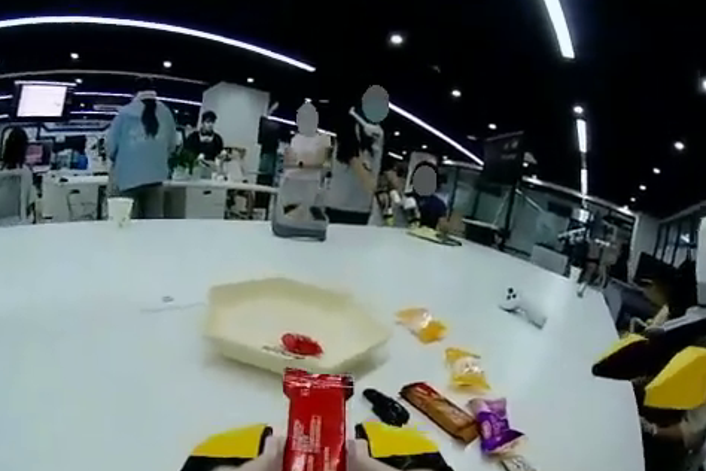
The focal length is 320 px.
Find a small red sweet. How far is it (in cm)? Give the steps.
Position in the image: (300, 345)
Edge pixels: (281, 341), (322, 348)
Size in the image = √((322 - 281)² + (348 - 341)²) = 42 px
True size ≈ 4.4 cm
Distance from the camera = focal length × true size / size in the image = 320 × 4.4 / 42 = 33.5 cm
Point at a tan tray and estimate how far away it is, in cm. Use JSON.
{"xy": [250, 315], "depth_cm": 38.9}
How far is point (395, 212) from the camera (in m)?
1.656
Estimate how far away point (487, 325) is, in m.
0.494
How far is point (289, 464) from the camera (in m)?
0.108
